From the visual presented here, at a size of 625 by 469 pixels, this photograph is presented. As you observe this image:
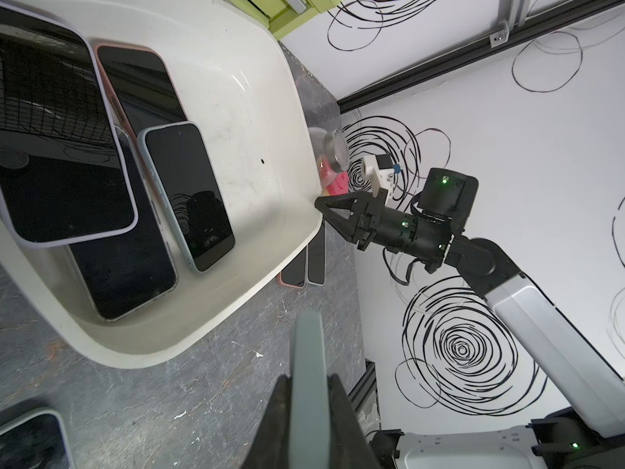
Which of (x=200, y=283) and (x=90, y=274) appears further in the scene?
(x=200, y=283)

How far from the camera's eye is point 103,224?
0.198 meters

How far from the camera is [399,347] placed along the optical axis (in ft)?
2.382

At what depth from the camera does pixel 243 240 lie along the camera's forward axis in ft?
1.155

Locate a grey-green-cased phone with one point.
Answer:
[308, 345]

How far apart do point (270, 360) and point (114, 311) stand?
9.48 inches

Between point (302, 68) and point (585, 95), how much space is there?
0.588 meters

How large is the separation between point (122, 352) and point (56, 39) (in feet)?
0.694

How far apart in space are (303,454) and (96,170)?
232 mm

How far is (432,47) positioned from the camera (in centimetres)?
63.8

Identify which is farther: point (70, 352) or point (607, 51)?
point (607, 51)

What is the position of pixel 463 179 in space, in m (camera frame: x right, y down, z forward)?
(0.207, -0.070, 0.363)

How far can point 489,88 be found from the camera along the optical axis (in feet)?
2.062

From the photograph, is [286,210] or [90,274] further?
[286,210]

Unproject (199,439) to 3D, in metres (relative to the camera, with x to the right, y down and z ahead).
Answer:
(-0.125, 0.212, 0.284)

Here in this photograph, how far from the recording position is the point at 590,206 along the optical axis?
0.544 m

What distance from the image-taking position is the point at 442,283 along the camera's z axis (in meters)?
0.675

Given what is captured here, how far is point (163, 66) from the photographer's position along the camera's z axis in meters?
0.271
